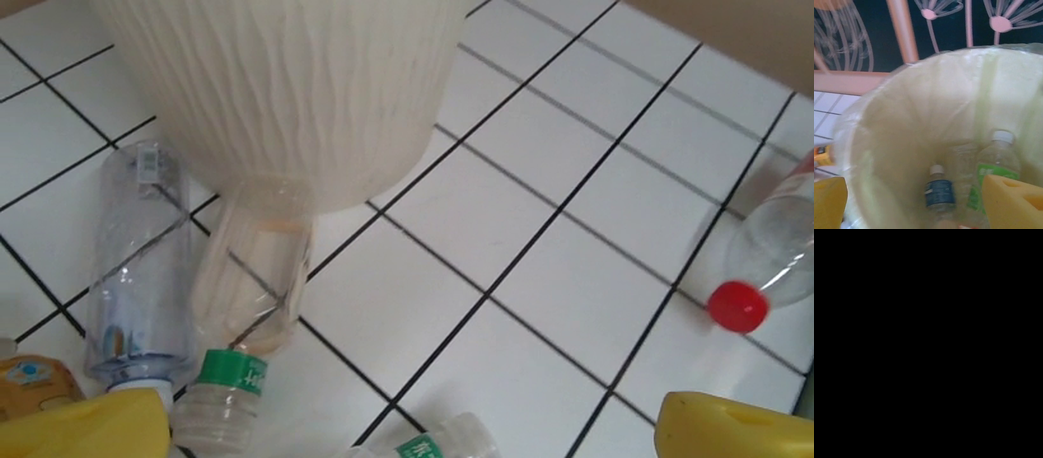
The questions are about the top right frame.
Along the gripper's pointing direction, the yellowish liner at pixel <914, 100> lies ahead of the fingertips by 197 mm.
